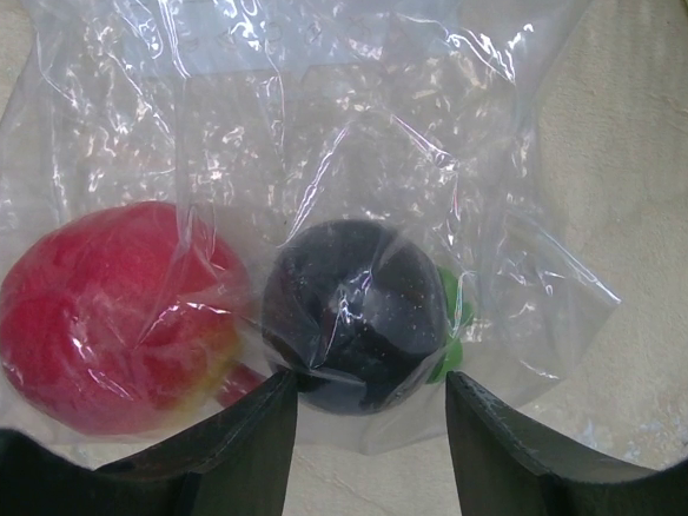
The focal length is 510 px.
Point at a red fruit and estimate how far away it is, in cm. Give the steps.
Pixel: (120, 302)
Endpoints: (60, 228), (181, 401)
Apparent size = sqrt((181 - 60)**2 + (401 - 228)**2) = 211 px
Real size ~ 6.3 cm
Distance from the camera = focal length * real size / apparent size = 510 * 6.3 / 211 = 15.2 cm
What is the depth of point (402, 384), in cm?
15.5
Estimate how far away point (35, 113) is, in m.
0.192
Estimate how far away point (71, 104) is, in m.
0.192
